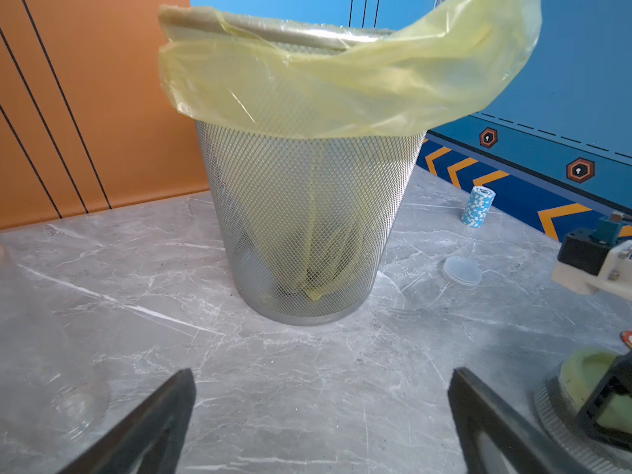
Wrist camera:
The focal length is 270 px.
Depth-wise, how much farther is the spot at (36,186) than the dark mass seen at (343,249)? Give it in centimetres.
18.3
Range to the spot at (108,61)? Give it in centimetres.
41.5
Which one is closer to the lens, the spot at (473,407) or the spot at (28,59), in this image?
spot at (473,407)
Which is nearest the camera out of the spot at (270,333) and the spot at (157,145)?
spot at (270,333)
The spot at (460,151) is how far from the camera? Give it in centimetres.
71.8
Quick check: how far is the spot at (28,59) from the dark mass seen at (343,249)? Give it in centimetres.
50.1
